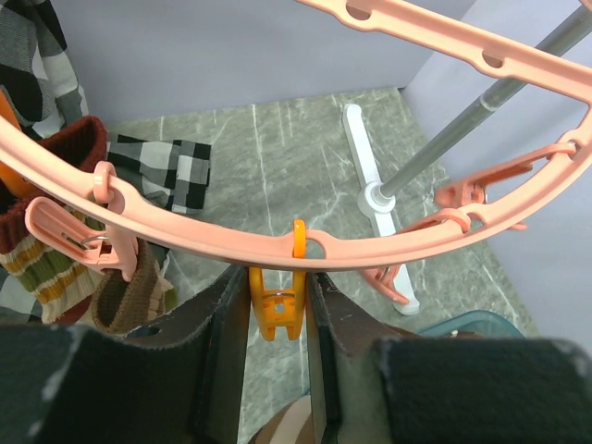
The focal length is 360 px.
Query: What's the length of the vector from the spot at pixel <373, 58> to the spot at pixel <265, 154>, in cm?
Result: 26.5 cm.
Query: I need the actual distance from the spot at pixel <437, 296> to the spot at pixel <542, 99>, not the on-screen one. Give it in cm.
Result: 34.5 cm.
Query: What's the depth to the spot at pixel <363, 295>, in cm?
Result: 53.1 cm.
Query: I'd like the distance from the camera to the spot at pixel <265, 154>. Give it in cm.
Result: 57.3 cm.
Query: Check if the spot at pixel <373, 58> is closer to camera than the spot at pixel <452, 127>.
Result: Nope.
